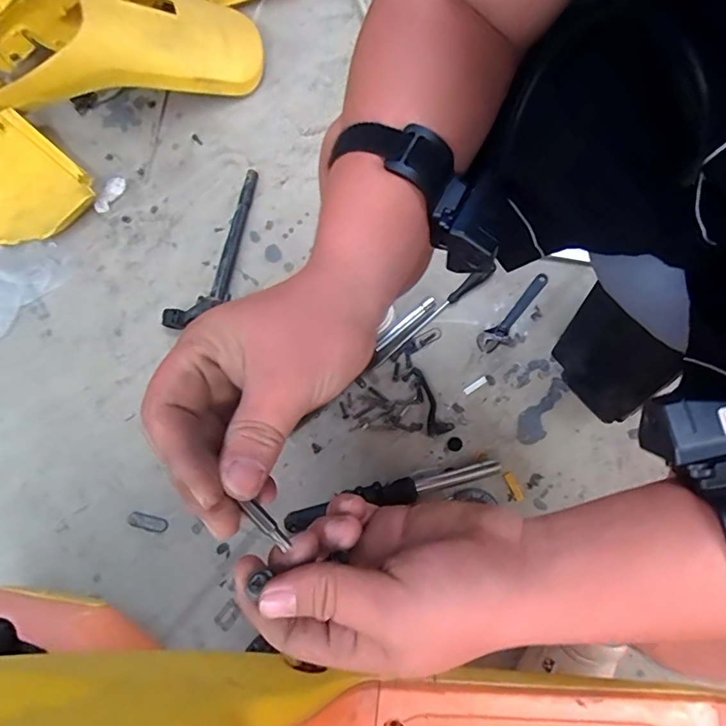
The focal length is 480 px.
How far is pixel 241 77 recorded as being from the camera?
3.882ft

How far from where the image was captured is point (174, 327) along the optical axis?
95.5cm

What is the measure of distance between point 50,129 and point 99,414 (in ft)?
2.265

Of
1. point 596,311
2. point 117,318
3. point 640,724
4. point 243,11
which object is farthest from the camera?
point 243,11

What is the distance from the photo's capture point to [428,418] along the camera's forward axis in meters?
0.839

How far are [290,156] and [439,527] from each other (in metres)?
1.018

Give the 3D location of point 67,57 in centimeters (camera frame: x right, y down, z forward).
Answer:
(-53.9, -56.4, 101.7)

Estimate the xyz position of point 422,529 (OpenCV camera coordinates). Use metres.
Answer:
(0.032, 0.086, 0.242)

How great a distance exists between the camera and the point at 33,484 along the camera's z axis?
0.918m

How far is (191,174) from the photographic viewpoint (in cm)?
111.3

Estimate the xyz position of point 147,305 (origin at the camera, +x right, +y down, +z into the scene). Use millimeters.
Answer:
(-409, -107, 1011)

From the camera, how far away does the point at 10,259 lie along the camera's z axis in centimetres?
108.8

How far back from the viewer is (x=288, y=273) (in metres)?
1.004

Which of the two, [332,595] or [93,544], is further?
[93,544]

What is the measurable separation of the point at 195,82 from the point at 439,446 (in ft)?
3.064

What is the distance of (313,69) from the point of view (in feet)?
3.745

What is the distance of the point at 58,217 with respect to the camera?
1.136 metres

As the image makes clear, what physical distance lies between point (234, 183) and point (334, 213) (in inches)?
34.64

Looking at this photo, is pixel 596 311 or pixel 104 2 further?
pixel 104 2

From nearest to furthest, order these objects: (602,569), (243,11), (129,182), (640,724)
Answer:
(602,569)
(640,724)
(129,182)
(243,11)

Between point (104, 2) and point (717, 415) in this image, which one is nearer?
point (717, 415)

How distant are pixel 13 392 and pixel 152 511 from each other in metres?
0.370

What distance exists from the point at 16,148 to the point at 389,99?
1175mm
